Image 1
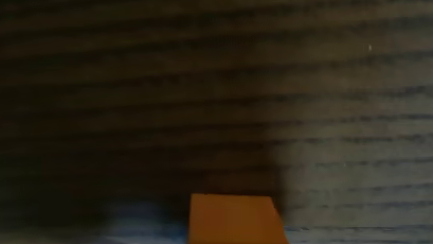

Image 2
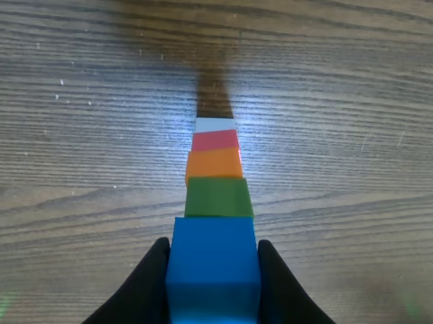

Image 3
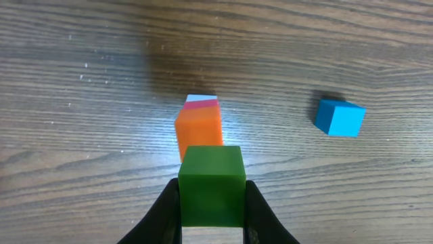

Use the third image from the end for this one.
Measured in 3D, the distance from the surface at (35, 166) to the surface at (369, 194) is 105 millimetres.
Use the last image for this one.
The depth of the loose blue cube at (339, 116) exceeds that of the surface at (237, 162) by 89 millimetres.
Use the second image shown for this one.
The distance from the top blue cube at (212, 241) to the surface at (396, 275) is 271 millimetres.
